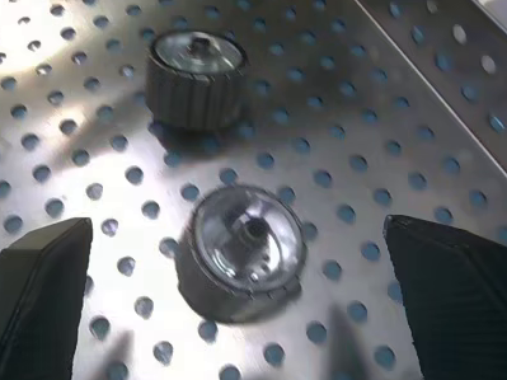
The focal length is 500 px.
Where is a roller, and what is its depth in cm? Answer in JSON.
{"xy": [240, 251], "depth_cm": 14.0}
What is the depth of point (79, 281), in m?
0.095
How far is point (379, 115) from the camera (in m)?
0.183
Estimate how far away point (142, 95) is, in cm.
19.0
